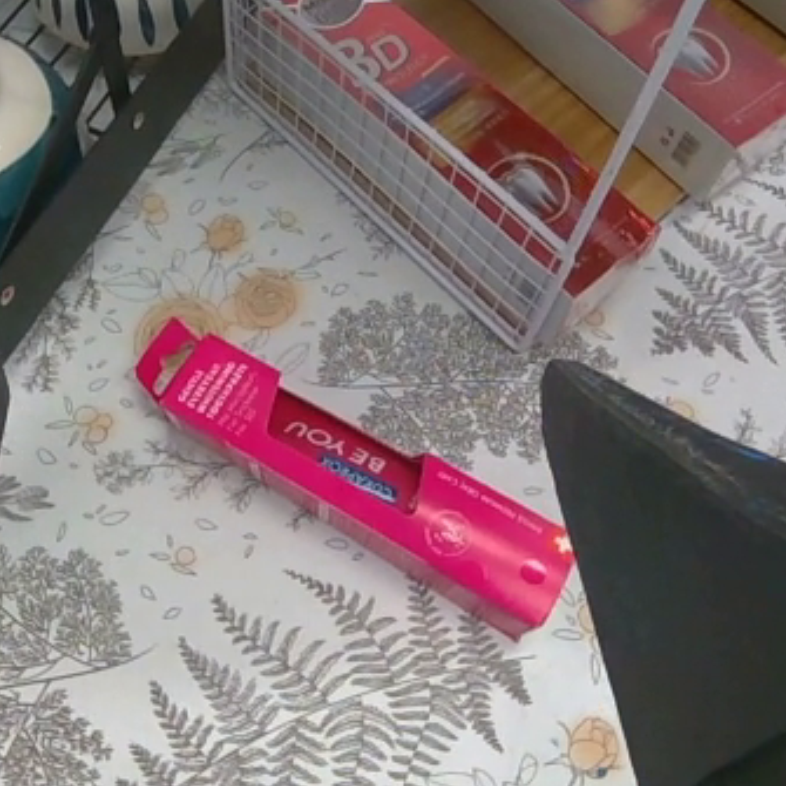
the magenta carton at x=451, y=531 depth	0.322 m
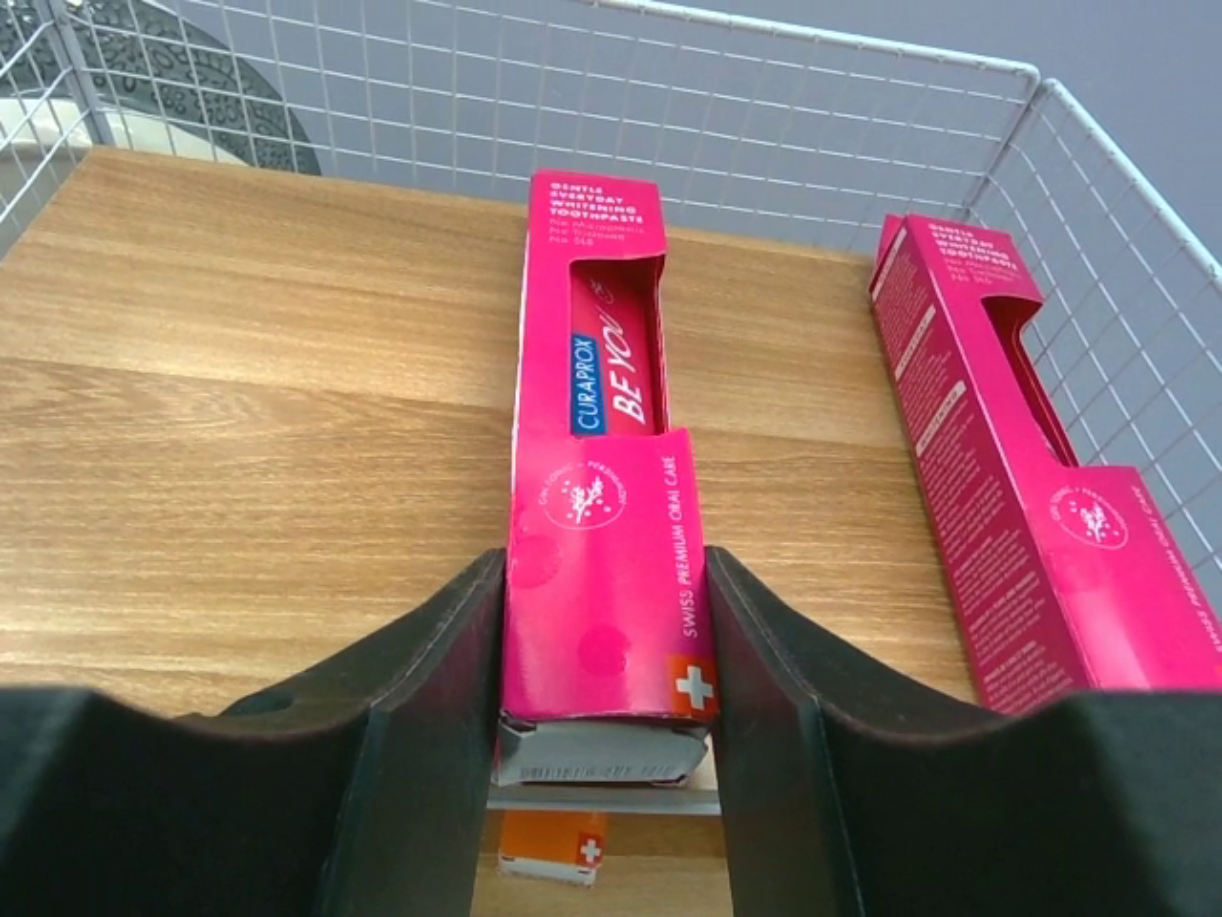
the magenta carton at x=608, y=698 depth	0.117 m
